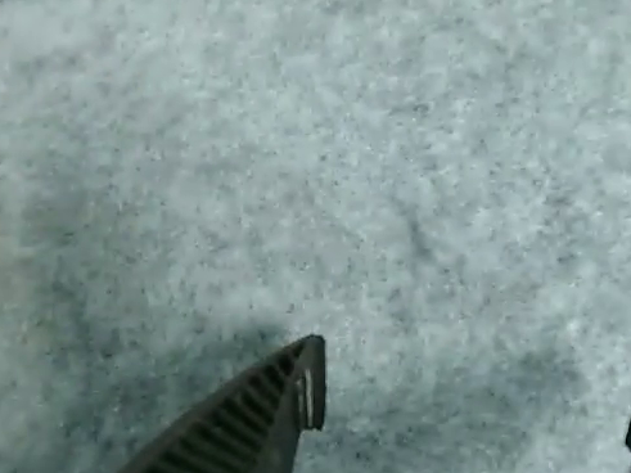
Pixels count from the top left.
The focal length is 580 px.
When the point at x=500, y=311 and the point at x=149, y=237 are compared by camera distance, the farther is the point at x=149, y=237.
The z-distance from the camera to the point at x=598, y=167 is 0.139 meters.
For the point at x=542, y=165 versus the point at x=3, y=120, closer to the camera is the point at x=542, y=165.
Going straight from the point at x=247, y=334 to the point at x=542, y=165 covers 0.086 meters.
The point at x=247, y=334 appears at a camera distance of 0.149 meters.
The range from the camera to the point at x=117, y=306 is 0.158 meters.
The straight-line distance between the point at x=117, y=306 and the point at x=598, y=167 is 0.129 meters.
